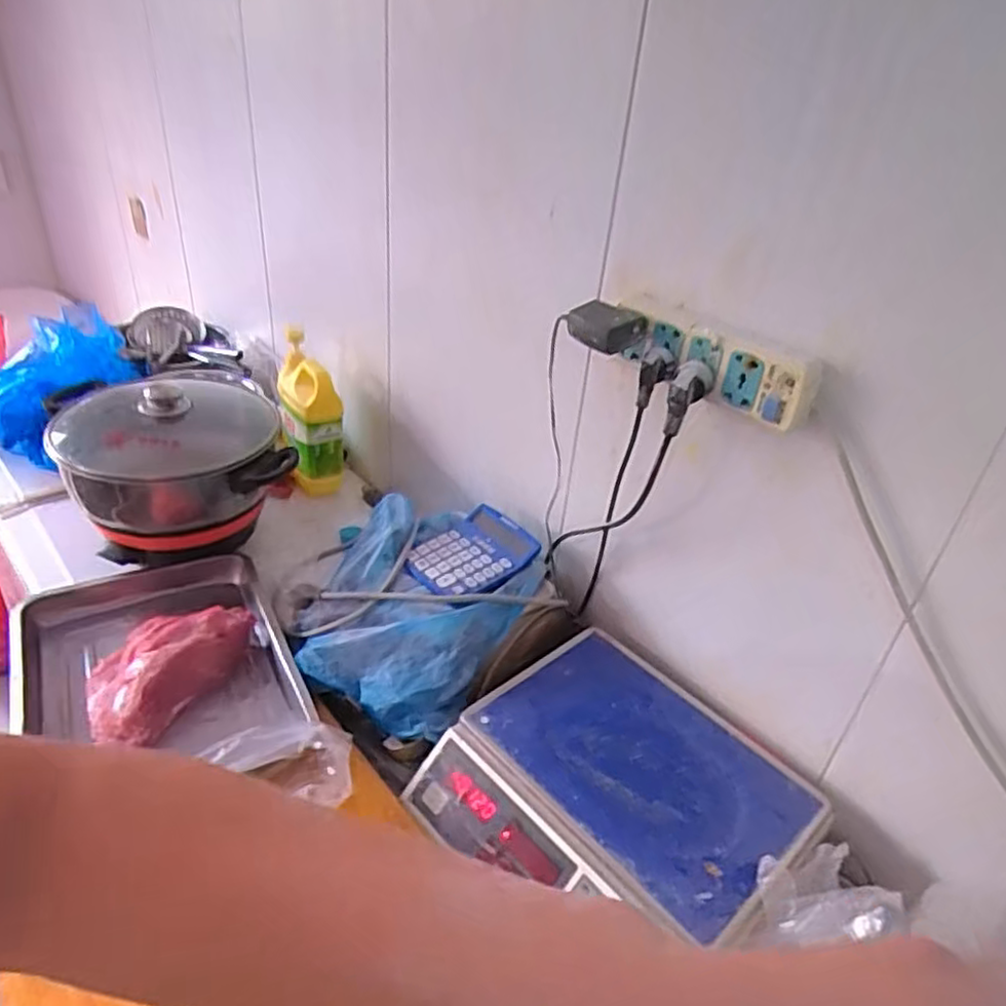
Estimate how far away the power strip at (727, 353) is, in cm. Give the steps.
Edge pixels: (619, 304), (818, 387)
True size: about 20.5 cm
Size in pixels = sqrt((818 - 619)^2 + (387 - 304)^2) = 216 px
Focal length: about 710 px
Depth = focal length * true size / size in pixels = 710 * 20.5 / 216 = 67.4 cm
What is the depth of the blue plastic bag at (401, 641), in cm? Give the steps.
Edge pixels: (461, 515), (344, 698)
True size: about 26.9 cm
Size in pixels = sqrt((461 - 344)^2 + (698 - 515)^2) = 217 px
Depth = focal length * true size / size in pixels = 710 * 26.9 / 217 = 88.0 cm
